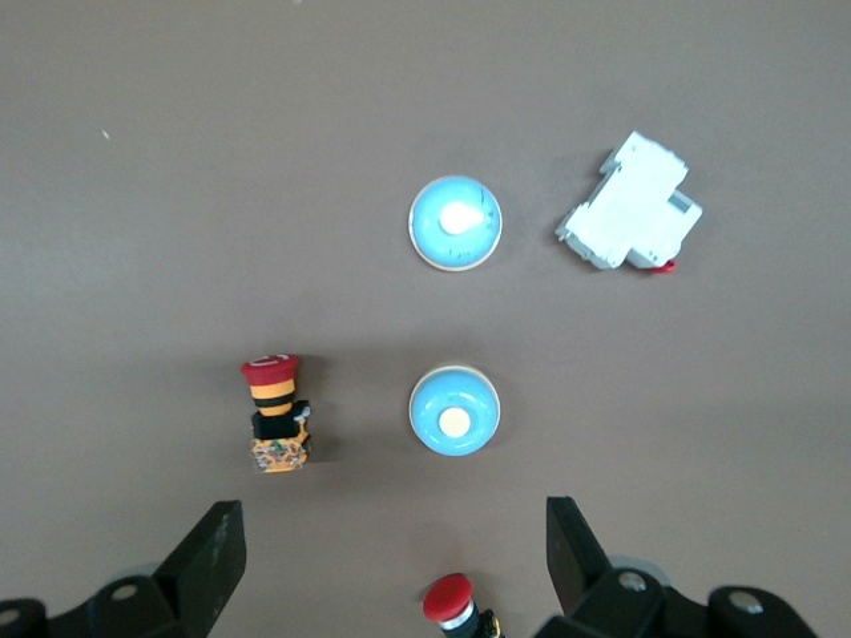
Input: What is the fingertip distance to the white breaker located at <636, 219> in m? No need to be exact.
Output: Roughly 0.25 m.
Input: What is the fingertip distance to the red-topped button located at <447, 598> in m? No need to be exact.
Output: Roughly 0.24 m.
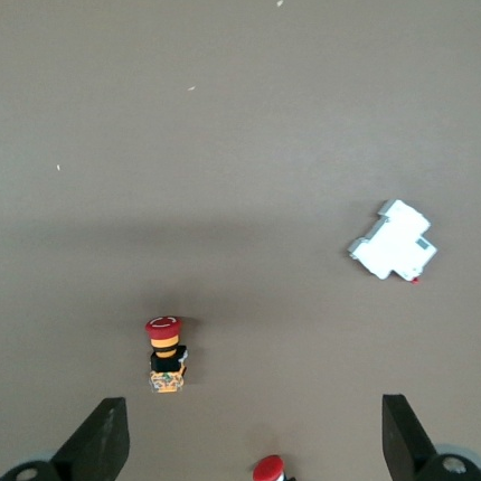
Input: What is the fingertip distance to the red-topped button located at <266, 472> in m? No need to be exact.
Output: Roughly 0.38 m.
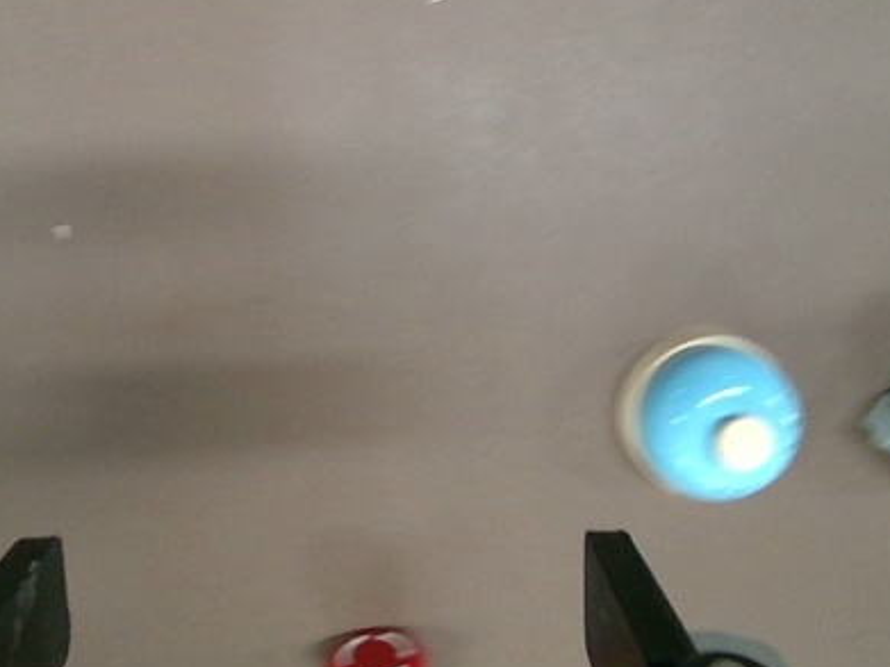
Input: What is the fingertip distance to the red-topped button located at <381, 663> in m? No need to be exact.
Output: Roughly 0.20 m.
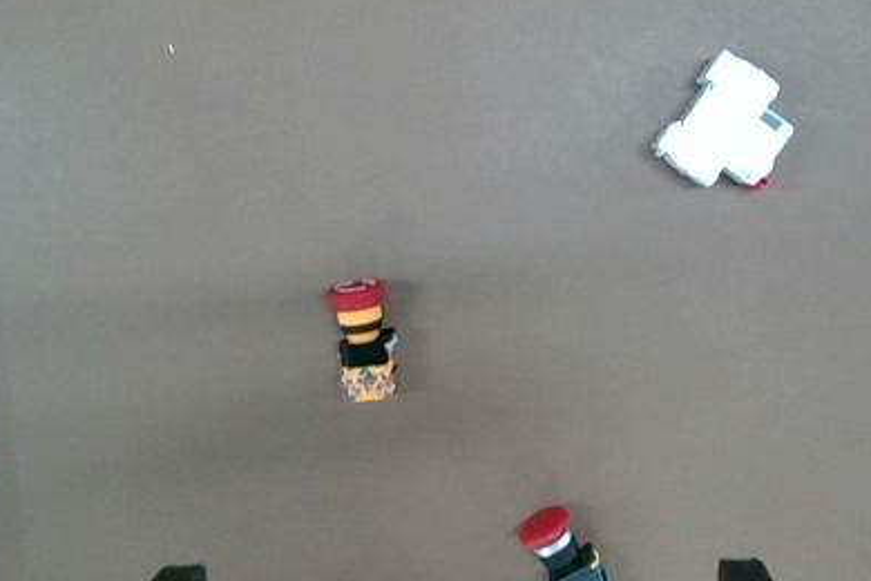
Input: What is the fingertip distance to the red-topped button located at <543, 528> in m? No need to be exact.
Output: Roughly 0.44 m.
